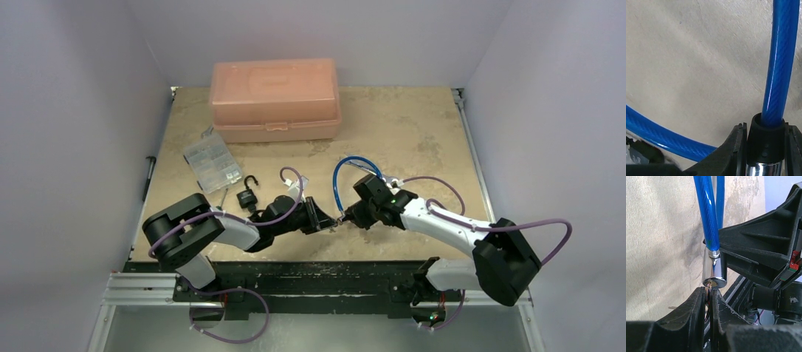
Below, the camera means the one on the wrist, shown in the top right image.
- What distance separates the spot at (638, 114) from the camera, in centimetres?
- Around 16.9 centimetres
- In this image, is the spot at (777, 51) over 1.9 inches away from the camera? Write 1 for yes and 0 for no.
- 1
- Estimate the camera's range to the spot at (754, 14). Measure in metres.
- Around 0.147 metres
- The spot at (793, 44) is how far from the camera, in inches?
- Around 4.3 inches
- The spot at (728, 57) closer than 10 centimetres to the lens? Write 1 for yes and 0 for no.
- 0
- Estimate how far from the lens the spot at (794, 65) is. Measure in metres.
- Around 0.151 metres
